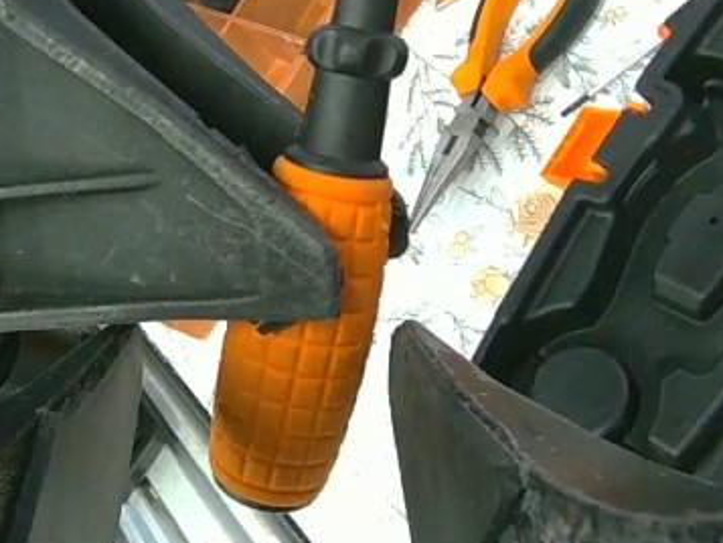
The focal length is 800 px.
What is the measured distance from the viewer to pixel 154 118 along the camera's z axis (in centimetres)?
12.0

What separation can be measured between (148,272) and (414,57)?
13.40 inches

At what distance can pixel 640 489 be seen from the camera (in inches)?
2.98

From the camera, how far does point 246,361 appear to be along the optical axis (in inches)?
5.24

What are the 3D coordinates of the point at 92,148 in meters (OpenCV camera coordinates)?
(-0.045, -0.020, 0.126)

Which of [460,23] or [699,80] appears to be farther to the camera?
[460,23]

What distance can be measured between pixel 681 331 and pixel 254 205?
0.218m

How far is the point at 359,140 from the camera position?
0.126 m

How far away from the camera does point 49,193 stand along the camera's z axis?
0.129 meters

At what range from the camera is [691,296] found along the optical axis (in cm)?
28.7

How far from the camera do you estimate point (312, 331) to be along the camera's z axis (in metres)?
0.129

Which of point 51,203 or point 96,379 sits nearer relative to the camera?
point 96,379

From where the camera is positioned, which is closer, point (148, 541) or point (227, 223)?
point (227, 223)

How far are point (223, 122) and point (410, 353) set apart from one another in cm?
5.9

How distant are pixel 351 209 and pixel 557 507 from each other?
6.7cm

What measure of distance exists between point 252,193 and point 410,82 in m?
0.332

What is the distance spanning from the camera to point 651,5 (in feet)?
1.197

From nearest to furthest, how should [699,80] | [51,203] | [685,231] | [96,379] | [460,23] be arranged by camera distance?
[96,379] → [51,203] → [685,231] → [699,80] → [460,23]

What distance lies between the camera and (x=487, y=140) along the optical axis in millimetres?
389

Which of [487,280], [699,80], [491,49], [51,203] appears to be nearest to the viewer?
[51,203]

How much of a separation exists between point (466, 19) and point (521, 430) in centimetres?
36.9

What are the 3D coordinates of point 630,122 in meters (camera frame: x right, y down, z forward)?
(0.100, -0.056, 0.310)

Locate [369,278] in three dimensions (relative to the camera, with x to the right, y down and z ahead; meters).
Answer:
(0.001, 0.001, 0.131)
